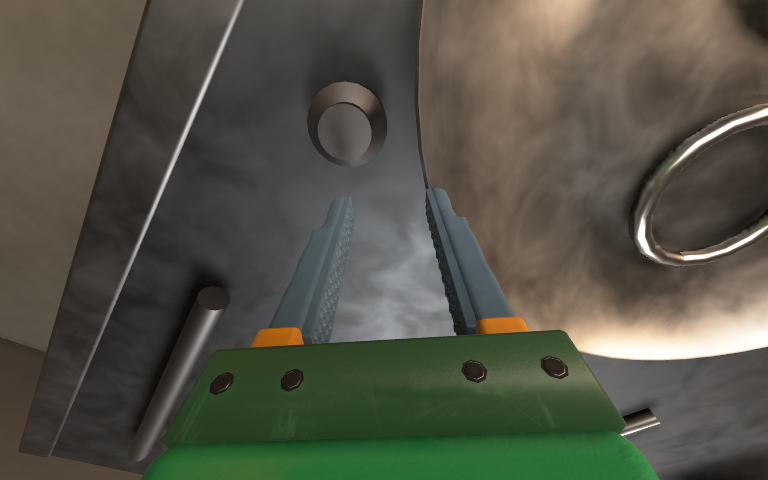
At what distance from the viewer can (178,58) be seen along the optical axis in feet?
0.56

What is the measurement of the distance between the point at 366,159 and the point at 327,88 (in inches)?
1.89

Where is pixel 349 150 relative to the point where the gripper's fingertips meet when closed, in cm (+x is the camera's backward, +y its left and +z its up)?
(-0.4, 2.4, 3.4)

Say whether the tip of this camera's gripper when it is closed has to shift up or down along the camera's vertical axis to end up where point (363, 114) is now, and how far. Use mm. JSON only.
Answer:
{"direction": "up", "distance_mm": 51}

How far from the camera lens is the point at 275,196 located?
22.2 centimetres

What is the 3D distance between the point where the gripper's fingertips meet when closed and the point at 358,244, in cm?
8.9

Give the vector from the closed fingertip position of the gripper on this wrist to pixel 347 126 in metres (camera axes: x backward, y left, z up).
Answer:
(0.004, 0.025, 0.046)

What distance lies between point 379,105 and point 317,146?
4.8cm

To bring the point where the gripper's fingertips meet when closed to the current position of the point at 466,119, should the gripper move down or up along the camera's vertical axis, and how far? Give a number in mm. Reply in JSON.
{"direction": "up", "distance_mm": 51}

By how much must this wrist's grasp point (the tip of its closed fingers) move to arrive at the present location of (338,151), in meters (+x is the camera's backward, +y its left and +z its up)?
(-0.004, 0.031, 0.034)

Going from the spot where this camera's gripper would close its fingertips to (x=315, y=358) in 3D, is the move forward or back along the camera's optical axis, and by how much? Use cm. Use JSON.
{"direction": "back", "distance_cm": 10.6}

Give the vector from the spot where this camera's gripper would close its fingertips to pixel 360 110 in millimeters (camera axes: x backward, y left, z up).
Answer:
(8, 17, 53)

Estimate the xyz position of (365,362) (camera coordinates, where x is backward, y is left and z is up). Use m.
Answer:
(-0.059, 0.004, -0.026)

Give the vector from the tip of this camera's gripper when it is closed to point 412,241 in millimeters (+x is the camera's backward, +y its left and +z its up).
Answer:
(-81, -22, -22)

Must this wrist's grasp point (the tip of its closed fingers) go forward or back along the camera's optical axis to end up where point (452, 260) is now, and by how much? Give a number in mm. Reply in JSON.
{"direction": "back", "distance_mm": 65}

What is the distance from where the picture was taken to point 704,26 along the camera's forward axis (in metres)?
0.16

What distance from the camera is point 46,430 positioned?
0.41 meters

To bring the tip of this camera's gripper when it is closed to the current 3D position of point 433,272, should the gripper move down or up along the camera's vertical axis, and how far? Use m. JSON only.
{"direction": "down", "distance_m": 0.052}

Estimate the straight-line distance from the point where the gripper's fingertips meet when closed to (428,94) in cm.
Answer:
6.2
